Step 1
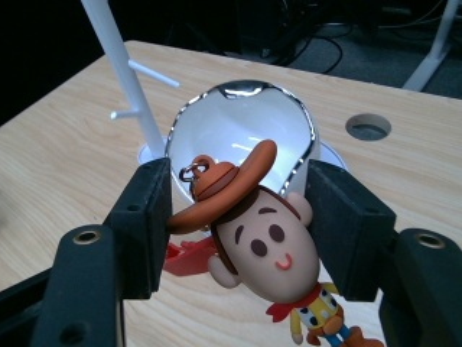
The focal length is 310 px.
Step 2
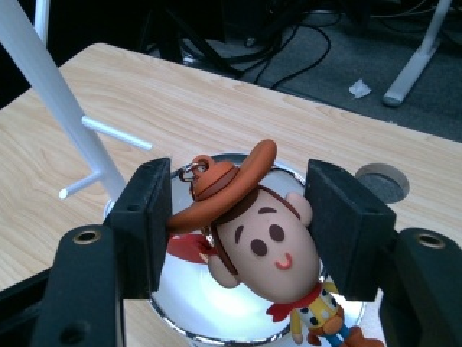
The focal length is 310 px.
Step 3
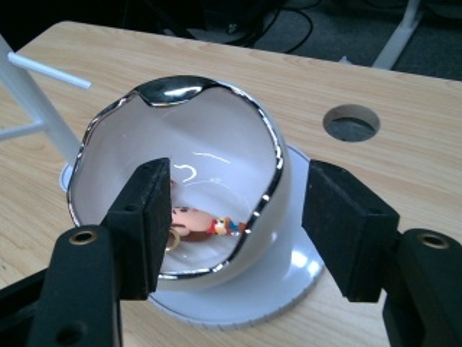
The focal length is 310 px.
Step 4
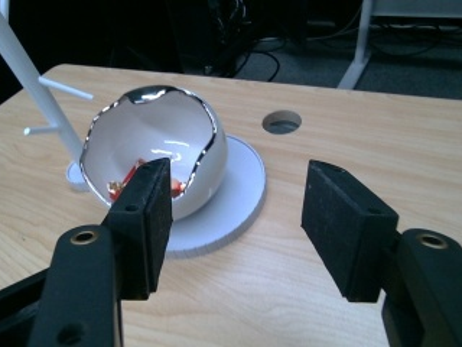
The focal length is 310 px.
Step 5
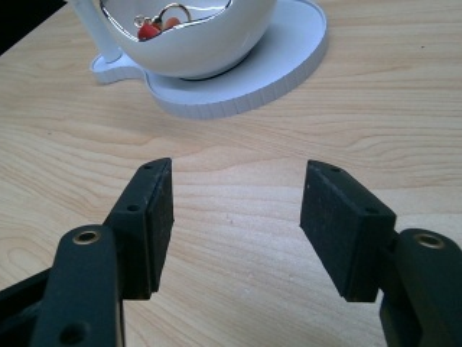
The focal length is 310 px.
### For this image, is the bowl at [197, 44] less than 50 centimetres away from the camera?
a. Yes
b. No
a.

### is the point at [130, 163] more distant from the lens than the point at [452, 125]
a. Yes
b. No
a.

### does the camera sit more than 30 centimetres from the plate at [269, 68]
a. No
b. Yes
a.

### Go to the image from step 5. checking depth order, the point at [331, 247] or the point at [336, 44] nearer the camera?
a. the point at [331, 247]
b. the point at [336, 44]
a.

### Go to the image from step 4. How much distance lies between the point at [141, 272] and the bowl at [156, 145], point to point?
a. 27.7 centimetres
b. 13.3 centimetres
a.

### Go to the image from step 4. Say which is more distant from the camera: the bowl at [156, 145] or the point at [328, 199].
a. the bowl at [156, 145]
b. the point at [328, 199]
a.

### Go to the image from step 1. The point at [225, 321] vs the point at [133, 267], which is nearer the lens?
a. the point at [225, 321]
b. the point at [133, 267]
b.

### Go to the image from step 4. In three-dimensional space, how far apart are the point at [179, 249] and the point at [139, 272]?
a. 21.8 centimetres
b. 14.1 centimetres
a.

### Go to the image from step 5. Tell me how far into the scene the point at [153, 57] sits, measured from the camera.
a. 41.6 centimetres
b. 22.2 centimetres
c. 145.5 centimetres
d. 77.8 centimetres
b.

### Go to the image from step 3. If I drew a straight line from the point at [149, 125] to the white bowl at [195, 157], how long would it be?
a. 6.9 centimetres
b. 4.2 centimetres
b.

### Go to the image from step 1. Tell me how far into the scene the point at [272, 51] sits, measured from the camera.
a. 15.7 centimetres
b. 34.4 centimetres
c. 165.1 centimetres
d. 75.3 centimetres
c.

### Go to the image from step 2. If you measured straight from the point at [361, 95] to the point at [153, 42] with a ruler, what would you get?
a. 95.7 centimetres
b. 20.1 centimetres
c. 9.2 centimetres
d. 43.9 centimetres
a.

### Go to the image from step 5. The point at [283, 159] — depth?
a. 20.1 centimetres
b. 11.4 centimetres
a.

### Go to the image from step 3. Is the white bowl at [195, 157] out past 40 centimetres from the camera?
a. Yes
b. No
b.

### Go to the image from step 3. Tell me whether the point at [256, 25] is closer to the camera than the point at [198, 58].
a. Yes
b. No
b.

